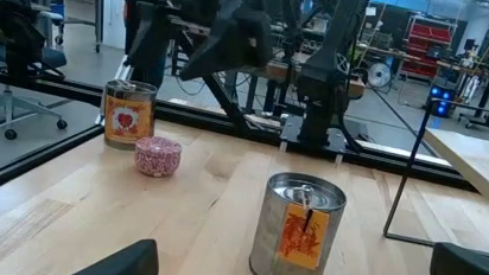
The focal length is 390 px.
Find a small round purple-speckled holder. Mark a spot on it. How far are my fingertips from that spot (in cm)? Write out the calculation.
Where the fingertips would meet: at (299, 261), depth: about 10.9 cm
Small round purple-speckled holder: at (158, 149), depth: about 51.0 cm
Ahead = object depth - fingertip depth = 51.0 - 10.9 = 40.1 cm
Right of the fingertips: about -14.8 cm
Down from the fingertips: about -7.9 cm
Straight-line distance = sqrt(ahead^2 + right^2 + down^2) = sqrt(40.1^2 + (-14.8)^2 + (-7.9)^2) = 43.5 cm
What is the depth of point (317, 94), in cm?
66.9
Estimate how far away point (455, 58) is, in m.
3.445
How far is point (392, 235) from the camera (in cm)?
50.5
